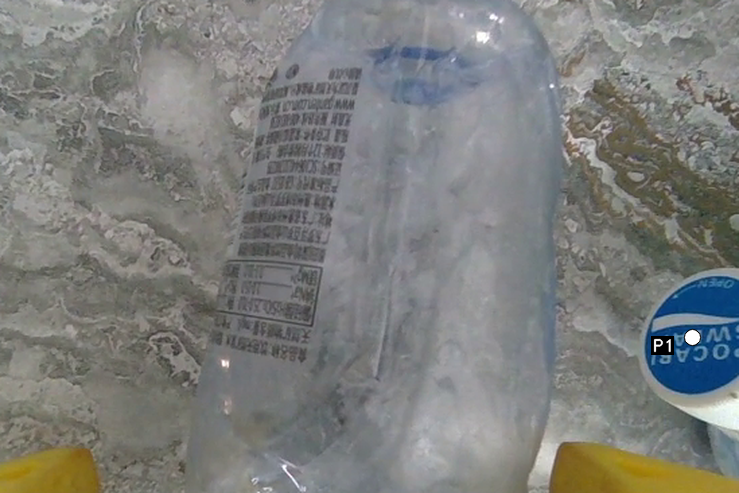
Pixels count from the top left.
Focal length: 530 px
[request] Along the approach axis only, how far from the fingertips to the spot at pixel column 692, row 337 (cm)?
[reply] 2.1 cm.
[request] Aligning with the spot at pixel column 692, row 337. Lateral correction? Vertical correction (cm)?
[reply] Right 7.4 cm, up 1.6 cm.
